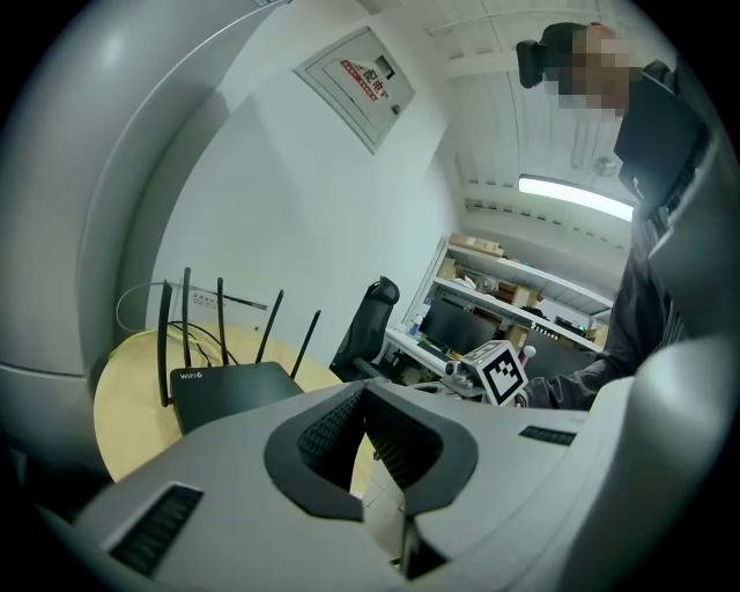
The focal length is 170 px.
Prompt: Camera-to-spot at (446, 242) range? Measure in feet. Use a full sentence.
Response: Relative to the camera, the spot at (446, 242) sits at a depth of 6 feet.

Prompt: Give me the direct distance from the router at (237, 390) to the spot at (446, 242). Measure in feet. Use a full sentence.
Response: The 3D distance between the router at (237, 390) and the spot at (446, 242) comes to 7 feet.

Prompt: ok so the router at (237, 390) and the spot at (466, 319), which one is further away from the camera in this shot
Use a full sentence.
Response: In this photo, of the router at (237, 390) and the spot at (466, 319), the more distant one is the spot at (466, 319).

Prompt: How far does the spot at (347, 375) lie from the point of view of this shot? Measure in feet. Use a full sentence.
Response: The spot at (347, 375) sits 3 feet from the camera.

